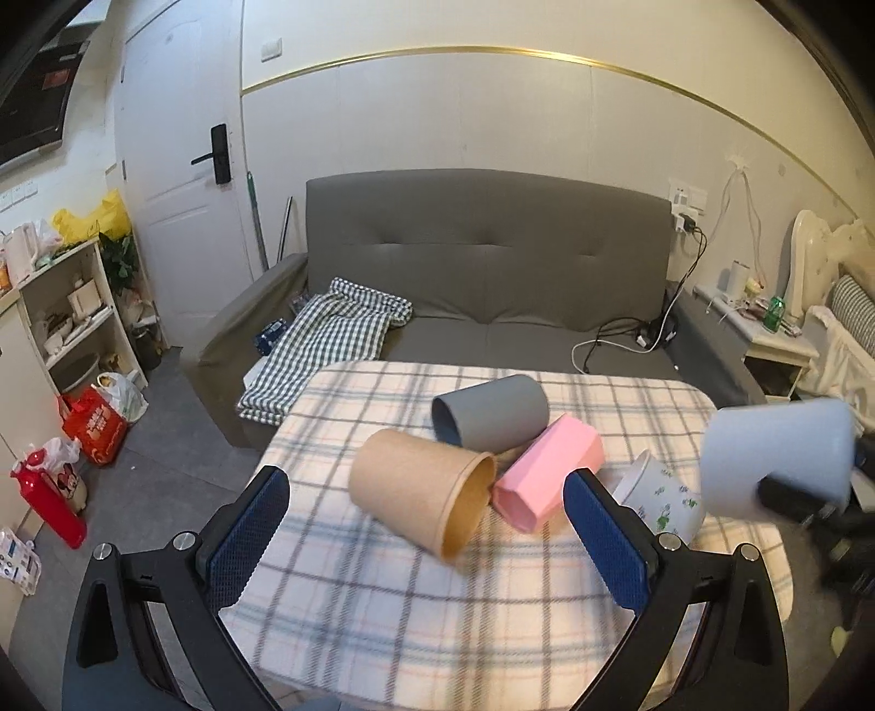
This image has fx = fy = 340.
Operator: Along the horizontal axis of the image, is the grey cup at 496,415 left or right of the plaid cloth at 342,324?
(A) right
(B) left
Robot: (A)
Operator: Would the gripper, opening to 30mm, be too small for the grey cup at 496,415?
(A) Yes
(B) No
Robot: (A)
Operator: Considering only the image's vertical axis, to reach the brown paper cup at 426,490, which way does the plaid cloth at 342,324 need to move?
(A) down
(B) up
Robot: (A)
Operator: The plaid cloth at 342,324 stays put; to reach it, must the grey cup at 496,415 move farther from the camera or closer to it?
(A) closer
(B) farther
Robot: (B)
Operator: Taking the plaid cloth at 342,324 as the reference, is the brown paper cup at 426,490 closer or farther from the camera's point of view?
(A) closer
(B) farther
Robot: (A)
